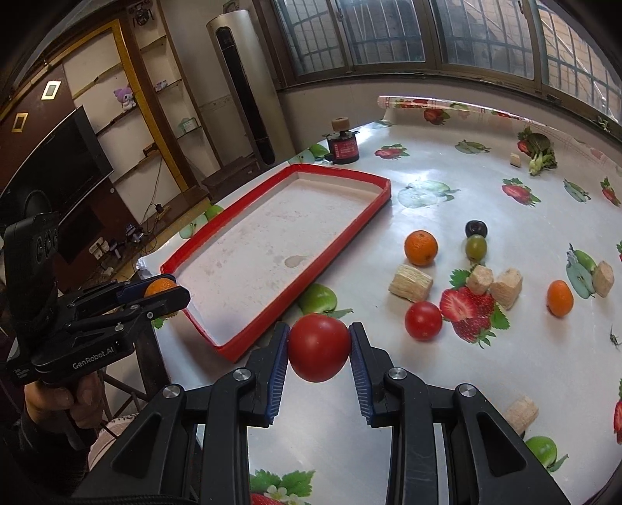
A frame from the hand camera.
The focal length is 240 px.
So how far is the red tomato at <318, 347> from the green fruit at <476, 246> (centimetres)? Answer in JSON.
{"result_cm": 20.0}
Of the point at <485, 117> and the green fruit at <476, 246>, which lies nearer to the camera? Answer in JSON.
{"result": "green fruit at <476, 246>"}
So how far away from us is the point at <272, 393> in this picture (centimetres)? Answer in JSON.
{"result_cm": 7.4}
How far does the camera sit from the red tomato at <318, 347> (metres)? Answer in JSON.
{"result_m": 0.102}
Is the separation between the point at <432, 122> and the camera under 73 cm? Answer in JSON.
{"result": true}
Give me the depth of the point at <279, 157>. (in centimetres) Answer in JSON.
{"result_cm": 192.7}
